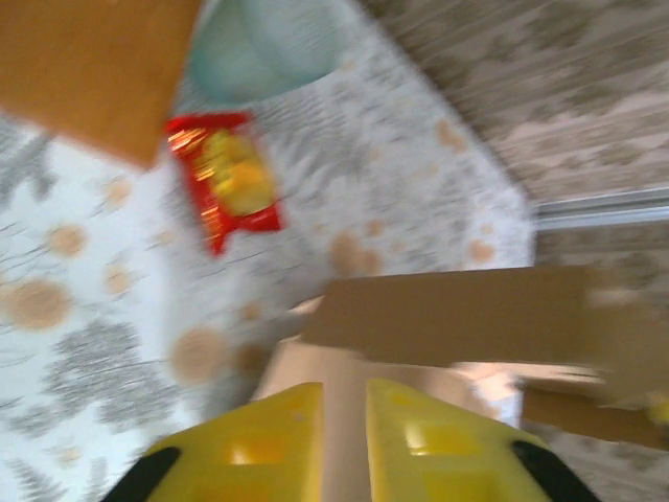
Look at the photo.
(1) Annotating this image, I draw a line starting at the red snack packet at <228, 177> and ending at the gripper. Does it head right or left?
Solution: right
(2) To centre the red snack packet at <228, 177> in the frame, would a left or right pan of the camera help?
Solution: left
